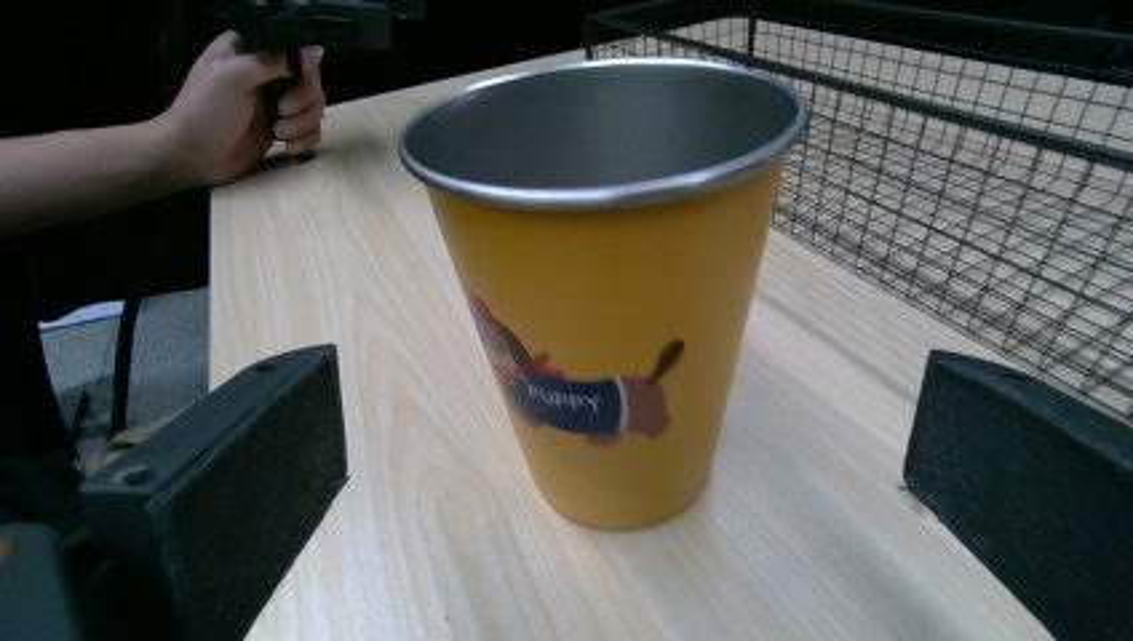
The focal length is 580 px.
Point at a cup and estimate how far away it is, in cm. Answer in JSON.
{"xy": [597, 166], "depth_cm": 17.0}
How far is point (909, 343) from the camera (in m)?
0.220
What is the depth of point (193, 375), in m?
1.314
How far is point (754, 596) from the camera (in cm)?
14.9
